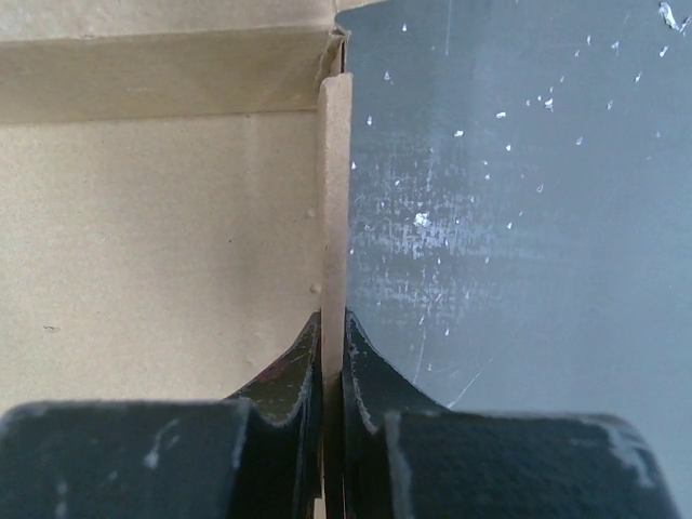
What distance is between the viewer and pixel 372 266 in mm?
151

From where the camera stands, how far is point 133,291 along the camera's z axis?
0.140 m

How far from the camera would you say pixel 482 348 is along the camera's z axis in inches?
6.45

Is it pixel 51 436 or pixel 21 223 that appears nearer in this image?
pixel 51 436

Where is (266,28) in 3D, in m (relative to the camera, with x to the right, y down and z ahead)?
(-0.017, -0.051, 0.091)

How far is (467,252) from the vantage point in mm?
154

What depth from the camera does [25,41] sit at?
94 mm

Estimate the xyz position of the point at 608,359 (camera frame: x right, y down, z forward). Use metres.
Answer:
(0.107, 0.039, 0.172)

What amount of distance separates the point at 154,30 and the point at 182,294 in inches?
3.16

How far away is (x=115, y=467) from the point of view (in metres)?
0.030

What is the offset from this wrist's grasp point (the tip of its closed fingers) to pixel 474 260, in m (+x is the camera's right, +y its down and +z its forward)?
(0.051, -0.021, 0.006)

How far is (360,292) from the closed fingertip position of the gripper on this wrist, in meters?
0.014

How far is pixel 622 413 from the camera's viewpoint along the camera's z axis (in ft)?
0.587

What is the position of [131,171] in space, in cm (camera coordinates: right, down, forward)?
(-6.7, -2.9, 13.2)

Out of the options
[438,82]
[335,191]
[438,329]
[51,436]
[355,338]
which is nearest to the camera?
[51,436]

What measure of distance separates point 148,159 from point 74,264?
0.140ft

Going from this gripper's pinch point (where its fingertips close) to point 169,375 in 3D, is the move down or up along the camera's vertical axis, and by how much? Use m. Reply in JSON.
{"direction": "down", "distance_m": 0.020}

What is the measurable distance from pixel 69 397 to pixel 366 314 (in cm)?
10.9

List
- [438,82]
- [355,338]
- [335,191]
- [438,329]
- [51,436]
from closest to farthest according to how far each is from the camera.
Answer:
1. [51,436]
2. [335,191]
3. [355,338]
4. [438,82]
5. [438,329]

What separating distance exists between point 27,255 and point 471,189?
0.490 ft

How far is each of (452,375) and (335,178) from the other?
10.4 cm

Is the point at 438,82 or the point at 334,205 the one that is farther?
the point at 438,82

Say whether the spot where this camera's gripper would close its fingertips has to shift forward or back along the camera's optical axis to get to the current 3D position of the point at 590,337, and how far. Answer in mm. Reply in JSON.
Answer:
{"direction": "forward", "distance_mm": 19}

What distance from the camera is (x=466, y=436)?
32mm

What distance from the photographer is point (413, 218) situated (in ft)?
0.488

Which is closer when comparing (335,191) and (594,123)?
(335,191)

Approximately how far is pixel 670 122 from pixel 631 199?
0.096 feet
